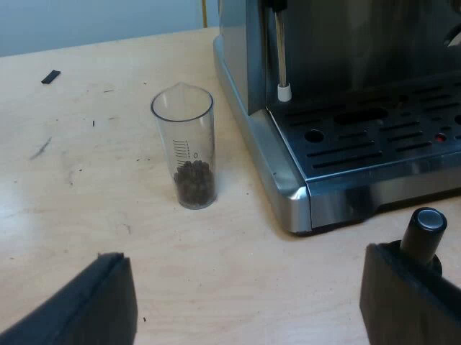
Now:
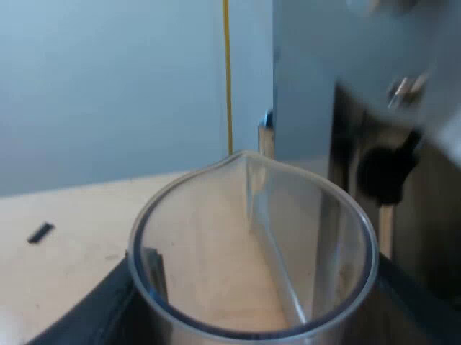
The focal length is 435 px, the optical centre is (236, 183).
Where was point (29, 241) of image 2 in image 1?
[43, 82]
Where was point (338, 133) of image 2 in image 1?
out of view
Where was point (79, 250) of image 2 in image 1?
[82, 87]
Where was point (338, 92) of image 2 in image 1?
out of view
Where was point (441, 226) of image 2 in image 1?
[321, 35]
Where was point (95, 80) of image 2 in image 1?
out of view
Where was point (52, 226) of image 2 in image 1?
[59, 73]
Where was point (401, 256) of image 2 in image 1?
[297, 57]
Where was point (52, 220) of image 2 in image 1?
[59, 69]
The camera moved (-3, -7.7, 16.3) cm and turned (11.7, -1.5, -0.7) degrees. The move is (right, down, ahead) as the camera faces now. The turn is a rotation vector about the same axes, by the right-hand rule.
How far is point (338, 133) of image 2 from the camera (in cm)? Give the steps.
Match in image 1: out of view, so can't triangulate
Estimated depth ≈ 22.6 cm
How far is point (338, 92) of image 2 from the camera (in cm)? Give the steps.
Match in image 1: out of view, so can't triangulate
Estimated depth ≈ 21.3 cm
